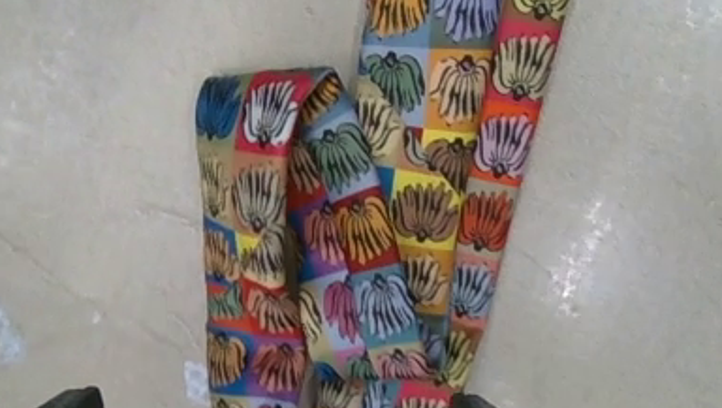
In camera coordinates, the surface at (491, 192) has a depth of 242 mm.
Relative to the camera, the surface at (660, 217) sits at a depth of 246 mm.
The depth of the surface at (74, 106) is 243 mm.
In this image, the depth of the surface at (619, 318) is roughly 255 mm.
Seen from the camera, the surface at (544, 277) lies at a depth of 252 mm.
